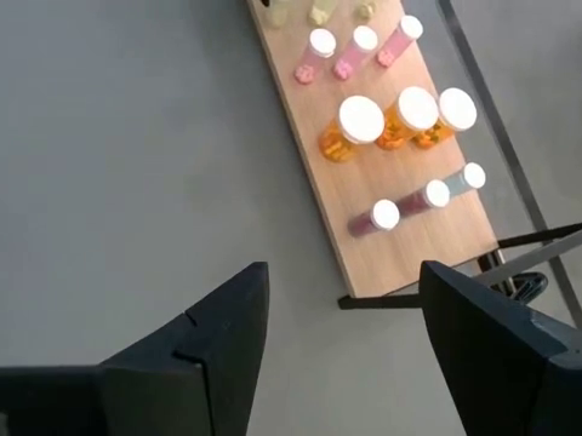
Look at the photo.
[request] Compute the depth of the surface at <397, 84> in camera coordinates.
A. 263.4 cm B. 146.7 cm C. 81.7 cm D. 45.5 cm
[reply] D.
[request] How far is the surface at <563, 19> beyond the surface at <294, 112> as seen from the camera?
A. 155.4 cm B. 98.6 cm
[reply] A.
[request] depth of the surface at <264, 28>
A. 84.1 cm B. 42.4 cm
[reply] B.
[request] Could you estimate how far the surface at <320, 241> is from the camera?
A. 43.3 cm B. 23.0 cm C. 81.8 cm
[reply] A.
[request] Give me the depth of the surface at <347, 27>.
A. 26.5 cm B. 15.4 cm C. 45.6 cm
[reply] C.
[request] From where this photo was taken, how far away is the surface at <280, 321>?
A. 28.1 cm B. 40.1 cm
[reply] B.
